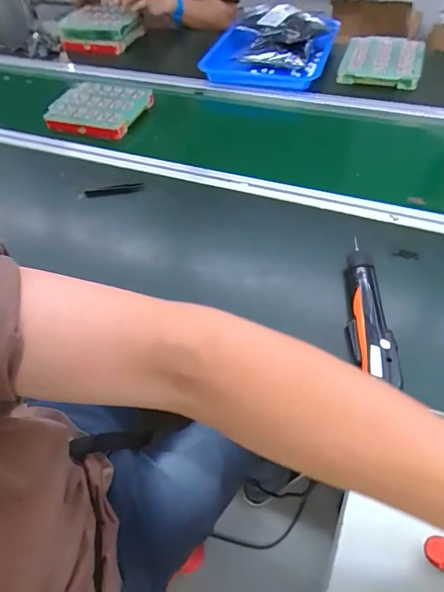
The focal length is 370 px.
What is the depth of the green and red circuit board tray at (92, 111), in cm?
88.0
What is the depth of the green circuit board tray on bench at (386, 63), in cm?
91.8
